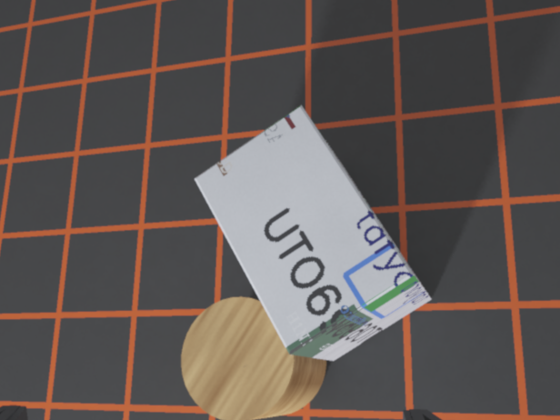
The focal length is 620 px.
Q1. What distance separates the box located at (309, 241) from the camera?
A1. 20.4 centimeters

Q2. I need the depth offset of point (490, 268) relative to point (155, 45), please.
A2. -8.2 centimeters

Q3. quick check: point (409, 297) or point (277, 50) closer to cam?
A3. point (409, 297)

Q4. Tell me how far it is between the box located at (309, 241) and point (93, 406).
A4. 14.6 centimeters

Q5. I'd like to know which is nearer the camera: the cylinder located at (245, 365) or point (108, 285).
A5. the cylinder located at (245, 365)

